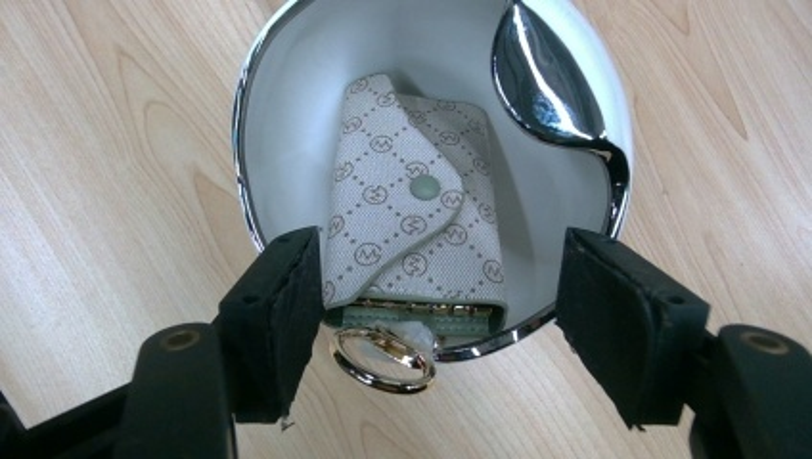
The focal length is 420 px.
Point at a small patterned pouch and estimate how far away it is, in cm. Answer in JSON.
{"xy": [412, 257], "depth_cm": 13.7}
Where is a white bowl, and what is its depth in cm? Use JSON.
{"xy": [330, 43], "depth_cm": 16.0}
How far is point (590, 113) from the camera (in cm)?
10.7
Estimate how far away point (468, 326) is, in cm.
13.4
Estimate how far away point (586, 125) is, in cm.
10.7
